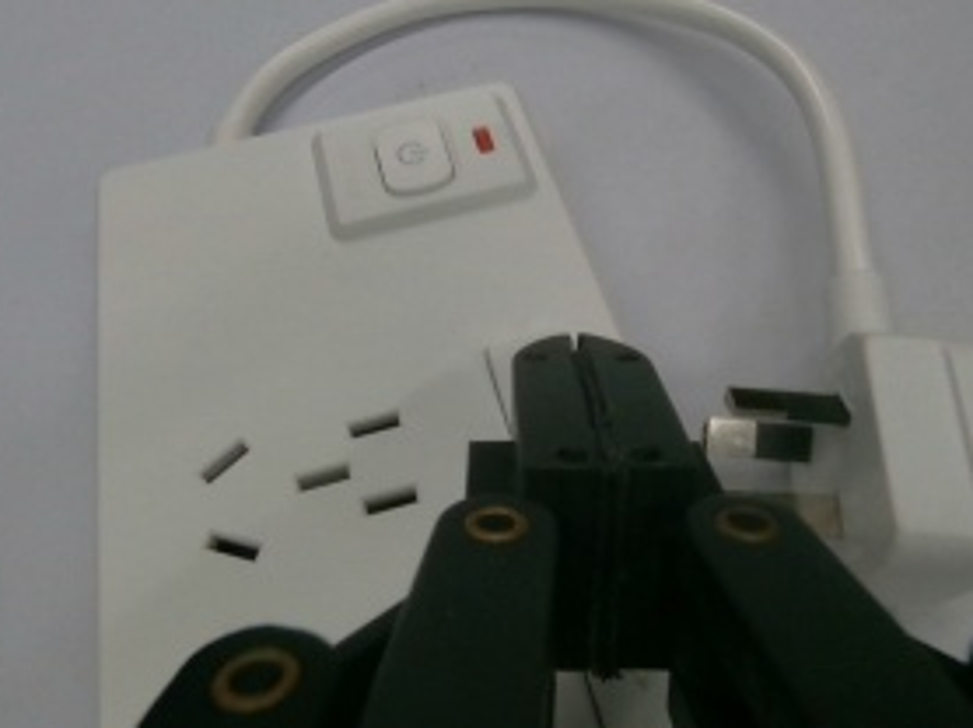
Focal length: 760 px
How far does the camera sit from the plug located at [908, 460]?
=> 10.2cm.
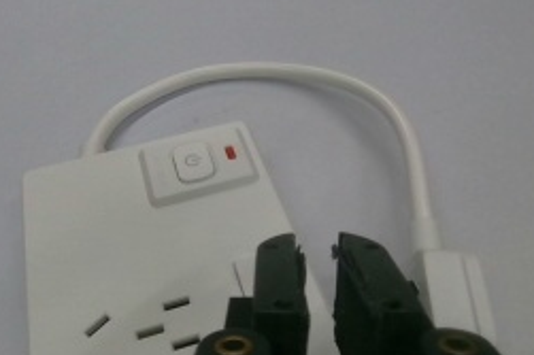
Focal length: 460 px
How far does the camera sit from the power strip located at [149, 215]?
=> 15.6cm.
